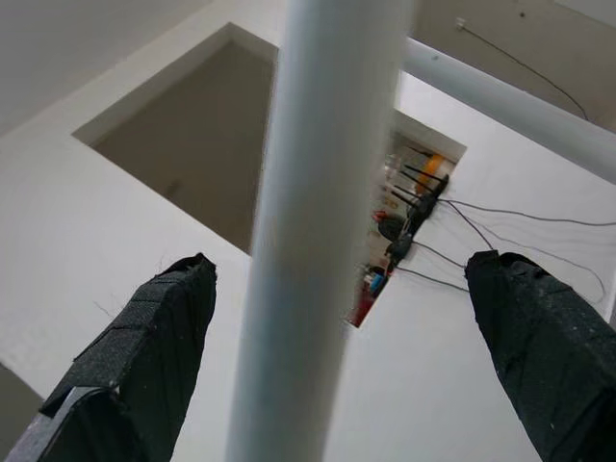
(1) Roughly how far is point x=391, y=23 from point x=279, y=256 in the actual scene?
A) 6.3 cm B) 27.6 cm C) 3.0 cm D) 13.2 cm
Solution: A
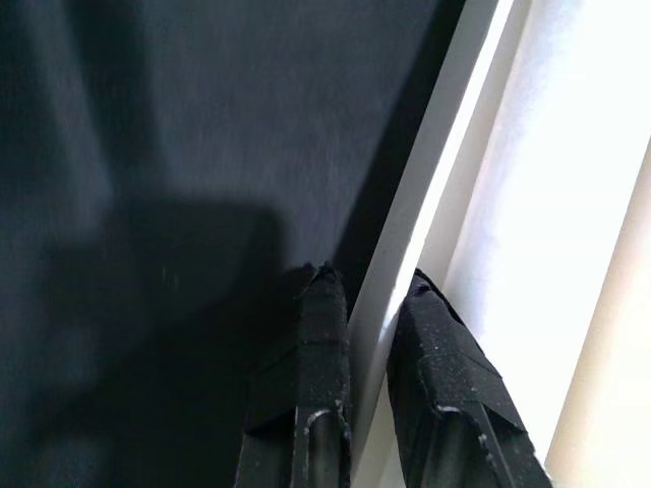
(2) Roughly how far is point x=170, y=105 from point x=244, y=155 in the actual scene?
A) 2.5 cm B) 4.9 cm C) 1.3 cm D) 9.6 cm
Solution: A
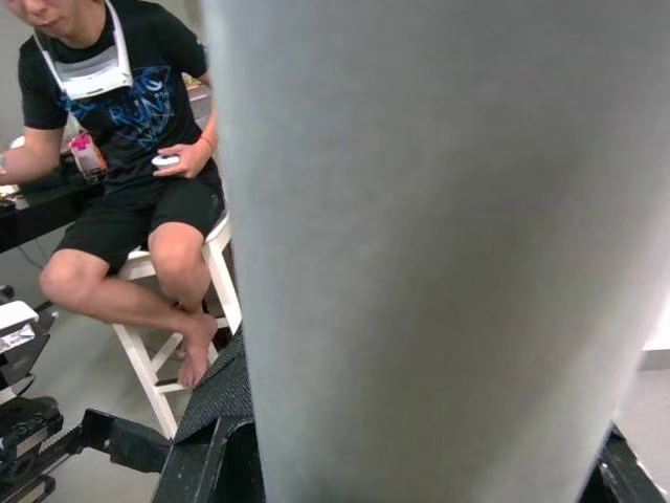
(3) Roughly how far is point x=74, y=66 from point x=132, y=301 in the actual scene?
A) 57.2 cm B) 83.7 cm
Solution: A
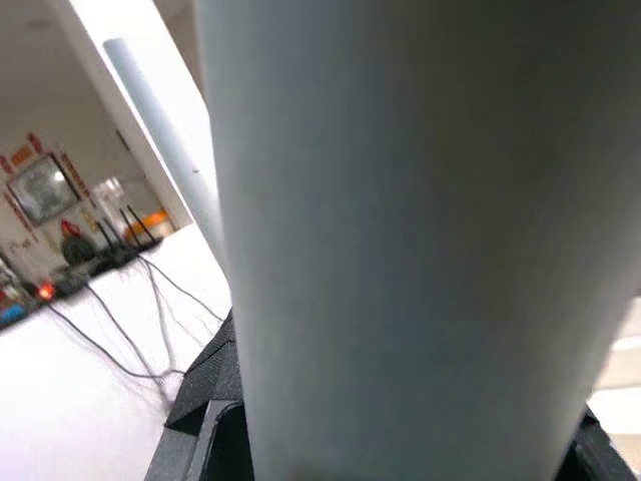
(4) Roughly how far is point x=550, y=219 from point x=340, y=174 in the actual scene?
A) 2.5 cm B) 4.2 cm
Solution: A
